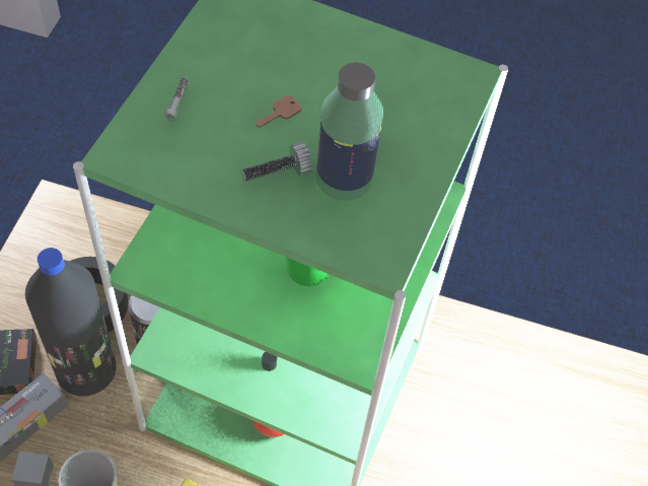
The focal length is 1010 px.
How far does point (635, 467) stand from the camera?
1455 mm

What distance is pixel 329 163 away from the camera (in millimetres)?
880

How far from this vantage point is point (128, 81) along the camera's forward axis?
2866 millimetres

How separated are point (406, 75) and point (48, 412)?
75.0cm

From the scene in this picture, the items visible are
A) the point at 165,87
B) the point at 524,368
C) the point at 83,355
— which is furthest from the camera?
the point at 524,368

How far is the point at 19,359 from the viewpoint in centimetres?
146.2

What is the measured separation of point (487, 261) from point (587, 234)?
0.29 metres

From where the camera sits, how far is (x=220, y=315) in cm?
107.6

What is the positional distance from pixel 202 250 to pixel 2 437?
1.579 ft

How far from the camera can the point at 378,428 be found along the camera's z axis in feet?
4.76

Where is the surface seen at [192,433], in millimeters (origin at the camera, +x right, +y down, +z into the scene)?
(-187, 271, 1432)

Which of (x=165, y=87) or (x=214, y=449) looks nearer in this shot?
(x=165, y=87)

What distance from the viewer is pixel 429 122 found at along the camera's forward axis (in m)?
0.97

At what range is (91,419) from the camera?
4.753 ft

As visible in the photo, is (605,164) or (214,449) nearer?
(214,449)

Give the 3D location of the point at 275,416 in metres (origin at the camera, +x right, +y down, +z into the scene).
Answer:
(-0.060, 0.212, 1.235)

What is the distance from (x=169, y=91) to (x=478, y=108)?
0.30m
